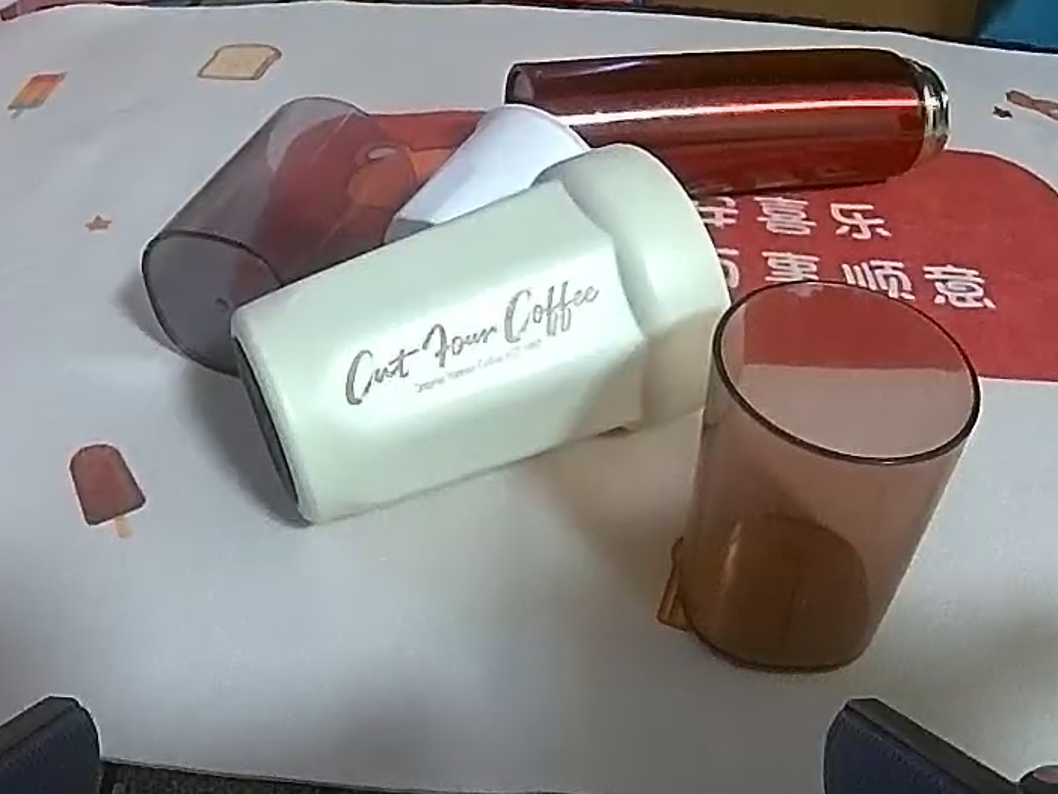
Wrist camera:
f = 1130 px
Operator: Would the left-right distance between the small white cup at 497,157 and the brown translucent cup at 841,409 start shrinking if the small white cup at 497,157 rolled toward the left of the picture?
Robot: no
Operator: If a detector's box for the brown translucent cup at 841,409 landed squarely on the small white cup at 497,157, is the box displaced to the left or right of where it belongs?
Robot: left
